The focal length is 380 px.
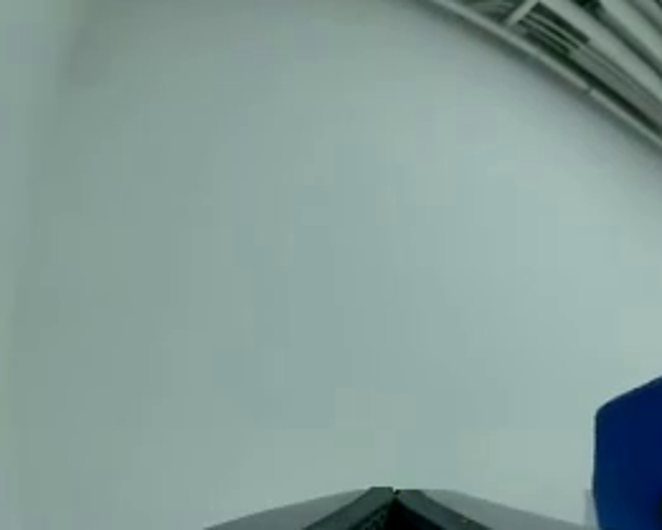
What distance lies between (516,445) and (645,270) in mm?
1397

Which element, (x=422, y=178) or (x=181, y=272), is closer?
(x=181, y=272)

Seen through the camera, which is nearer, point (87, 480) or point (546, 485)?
point (87, 480)

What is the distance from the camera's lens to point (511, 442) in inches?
46.05

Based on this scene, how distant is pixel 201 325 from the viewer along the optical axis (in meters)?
0.869

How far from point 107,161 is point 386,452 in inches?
40.73

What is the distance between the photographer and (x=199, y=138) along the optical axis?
36.82 inches

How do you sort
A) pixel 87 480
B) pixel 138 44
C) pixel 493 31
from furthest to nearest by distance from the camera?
pixel 493 31, pixel 138 44, pixel 87 480

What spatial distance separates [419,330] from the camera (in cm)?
109.5

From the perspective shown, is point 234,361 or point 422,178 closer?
point 234,361

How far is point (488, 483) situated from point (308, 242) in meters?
0.999

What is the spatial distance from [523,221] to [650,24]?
1.461 m

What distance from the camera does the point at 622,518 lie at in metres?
0.157

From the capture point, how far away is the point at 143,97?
0.893 metres

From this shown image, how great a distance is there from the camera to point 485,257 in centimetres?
124.9

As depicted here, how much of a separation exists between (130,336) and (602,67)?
2617 millimetres

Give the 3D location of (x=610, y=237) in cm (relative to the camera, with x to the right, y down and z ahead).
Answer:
(138.6, -16.8, 162.6)

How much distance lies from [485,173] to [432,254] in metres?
0.423

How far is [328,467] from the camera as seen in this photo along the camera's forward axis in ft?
3.015

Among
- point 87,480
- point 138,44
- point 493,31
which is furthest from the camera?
point 493,31

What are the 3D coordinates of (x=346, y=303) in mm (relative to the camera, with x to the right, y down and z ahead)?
(40, 102, 1021)

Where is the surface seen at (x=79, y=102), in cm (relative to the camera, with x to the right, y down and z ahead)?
(-60.4, -39.3, 82.9)

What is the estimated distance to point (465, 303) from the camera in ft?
3.879
